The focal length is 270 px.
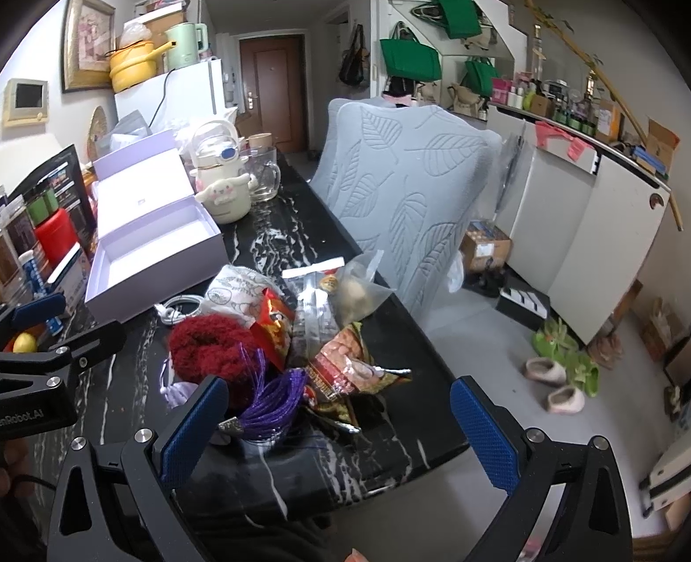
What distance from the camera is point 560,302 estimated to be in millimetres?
1140

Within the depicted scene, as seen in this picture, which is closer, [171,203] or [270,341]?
[270,341]

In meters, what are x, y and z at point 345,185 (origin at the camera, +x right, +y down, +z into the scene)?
(0.001, -0.227, 0.619)

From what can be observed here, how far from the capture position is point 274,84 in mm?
3010

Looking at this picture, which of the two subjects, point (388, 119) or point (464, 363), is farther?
point (464, 363)

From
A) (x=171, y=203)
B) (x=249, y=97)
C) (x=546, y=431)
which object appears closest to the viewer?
(x=171, y=203)

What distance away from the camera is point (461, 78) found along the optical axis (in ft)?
5.704

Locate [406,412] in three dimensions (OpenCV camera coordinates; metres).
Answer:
(0.054, 0.112, 0.211)

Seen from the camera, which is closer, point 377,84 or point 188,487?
point 188,487

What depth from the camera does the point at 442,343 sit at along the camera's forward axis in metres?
1.165

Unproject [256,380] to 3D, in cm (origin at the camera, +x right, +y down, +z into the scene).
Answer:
(-6.7, 7.4, 18.6)

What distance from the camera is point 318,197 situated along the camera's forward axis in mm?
555

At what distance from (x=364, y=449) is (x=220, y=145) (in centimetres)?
47.7

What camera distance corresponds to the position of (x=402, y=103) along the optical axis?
5.391ft

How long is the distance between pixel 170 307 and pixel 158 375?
0.107 metres

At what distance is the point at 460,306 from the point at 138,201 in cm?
141.9

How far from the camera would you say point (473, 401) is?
84 mm

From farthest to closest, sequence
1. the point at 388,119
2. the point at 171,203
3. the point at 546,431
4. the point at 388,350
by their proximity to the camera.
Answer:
the point at 546,431 > the point at 388,119 > the point at 171,203 > the point at 388,350

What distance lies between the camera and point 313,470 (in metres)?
0.171

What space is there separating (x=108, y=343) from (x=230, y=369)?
0.098m

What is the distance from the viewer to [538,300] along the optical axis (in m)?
1.174

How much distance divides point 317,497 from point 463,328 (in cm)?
123.2

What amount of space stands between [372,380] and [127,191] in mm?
615
